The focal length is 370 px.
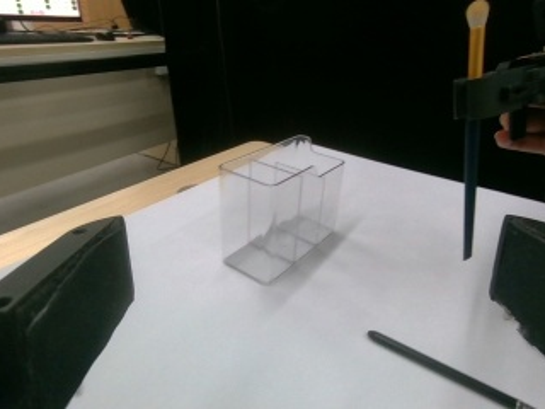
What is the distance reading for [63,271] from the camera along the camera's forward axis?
0.063 meters

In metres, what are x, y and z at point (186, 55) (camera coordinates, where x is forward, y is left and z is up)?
(1.293, 0.301, 0.522)

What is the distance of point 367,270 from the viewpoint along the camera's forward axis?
0.362 metres

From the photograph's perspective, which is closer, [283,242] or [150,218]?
[283,242]

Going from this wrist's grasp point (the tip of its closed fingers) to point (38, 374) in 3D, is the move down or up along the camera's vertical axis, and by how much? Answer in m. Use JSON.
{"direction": "down", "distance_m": 0.017}

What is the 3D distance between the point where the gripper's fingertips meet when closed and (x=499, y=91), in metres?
0.168

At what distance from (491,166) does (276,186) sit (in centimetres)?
78.3

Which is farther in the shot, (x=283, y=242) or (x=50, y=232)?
(x=50, y=232)

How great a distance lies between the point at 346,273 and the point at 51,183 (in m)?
1.567

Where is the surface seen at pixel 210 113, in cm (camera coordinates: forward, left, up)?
(146.8, 24.6, 36.1)

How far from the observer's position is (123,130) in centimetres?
167.0

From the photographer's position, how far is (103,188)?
5.705ft

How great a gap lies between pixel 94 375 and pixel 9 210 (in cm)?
152.3

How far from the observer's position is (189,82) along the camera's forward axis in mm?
1346

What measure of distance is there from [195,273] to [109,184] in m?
1.596

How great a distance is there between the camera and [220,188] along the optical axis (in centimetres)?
32.2

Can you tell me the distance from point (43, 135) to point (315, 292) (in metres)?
1.425

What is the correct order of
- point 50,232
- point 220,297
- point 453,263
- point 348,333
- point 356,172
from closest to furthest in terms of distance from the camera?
point 348,333, point 220,297, point 453,263, point 50,232, point 356,172

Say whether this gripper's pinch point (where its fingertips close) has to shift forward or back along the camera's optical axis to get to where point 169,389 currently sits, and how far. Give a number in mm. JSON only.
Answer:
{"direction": "forward", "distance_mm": 127}

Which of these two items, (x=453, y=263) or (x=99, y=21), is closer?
(x=453, y=263)

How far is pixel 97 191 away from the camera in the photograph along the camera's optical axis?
1.723 m

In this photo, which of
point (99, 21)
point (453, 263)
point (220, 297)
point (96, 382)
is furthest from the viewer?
point (99, 21)

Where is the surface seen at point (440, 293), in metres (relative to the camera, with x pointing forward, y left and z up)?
(0.336, -0.153, -0.082)

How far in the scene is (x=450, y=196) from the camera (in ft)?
1.693

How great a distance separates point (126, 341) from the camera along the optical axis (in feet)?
0.896

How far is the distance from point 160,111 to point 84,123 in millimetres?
397

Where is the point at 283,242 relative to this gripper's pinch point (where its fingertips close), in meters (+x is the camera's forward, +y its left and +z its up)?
(0.218, 0.000, -0.027)
